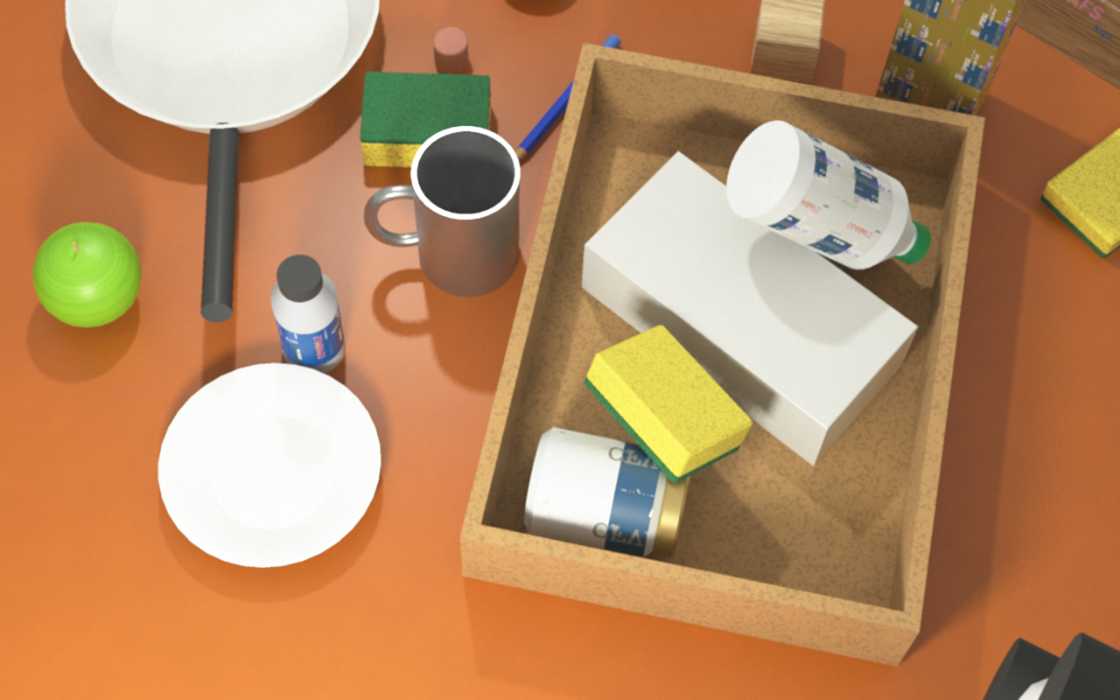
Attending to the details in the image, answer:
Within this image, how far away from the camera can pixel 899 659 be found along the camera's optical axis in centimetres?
123.7

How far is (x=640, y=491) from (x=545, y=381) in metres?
0.15

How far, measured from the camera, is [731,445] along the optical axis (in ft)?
4.07

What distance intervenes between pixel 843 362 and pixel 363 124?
40.0cm

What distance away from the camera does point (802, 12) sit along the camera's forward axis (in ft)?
4.70

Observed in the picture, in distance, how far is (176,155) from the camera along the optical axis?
1417 millimetres

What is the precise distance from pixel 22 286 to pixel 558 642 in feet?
1.56

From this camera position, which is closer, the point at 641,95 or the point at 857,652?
the point at 857,652

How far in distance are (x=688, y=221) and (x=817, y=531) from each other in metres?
0.24

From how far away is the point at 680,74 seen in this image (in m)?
1.37

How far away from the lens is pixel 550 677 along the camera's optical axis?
1.24m

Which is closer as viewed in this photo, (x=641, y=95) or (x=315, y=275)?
(x=315, y=275)

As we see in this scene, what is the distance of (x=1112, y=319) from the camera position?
4.505 feet

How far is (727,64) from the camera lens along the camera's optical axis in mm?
1467

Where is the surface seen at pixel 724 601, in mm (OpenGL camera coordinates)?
(107, -164, -1209)

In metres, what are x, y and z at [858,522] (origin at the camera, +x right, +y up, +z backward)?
(0.208, -0.120, -1.293)

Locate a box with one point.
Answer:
(747, 307)

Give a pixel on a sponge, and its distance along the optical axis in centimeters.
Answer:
(668,402), 122.7 centimeters

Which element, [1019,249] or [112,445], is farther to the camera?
[1019,249]
